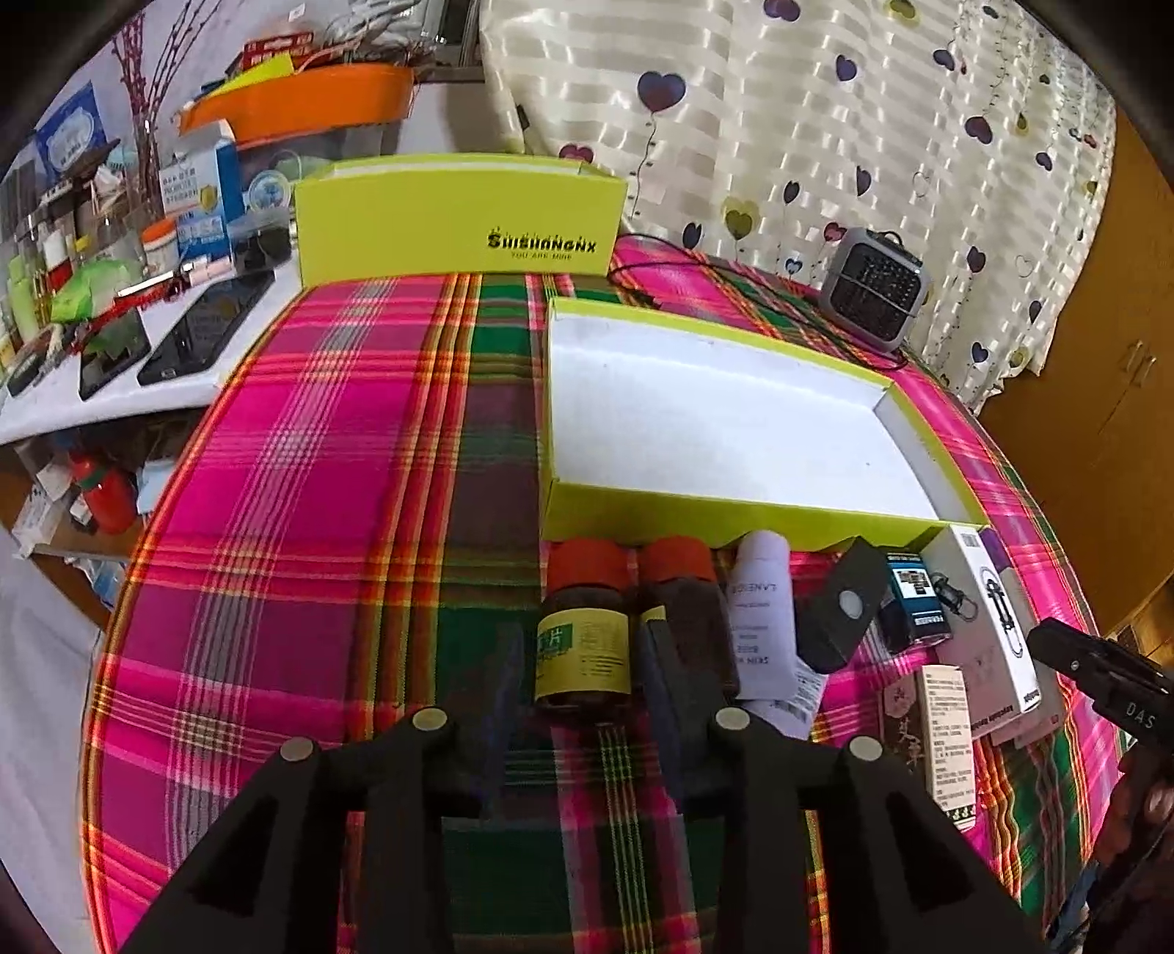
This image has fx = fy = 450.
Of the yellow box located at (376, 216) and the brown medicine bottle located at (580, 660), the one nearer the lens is the brown medicine bottle.
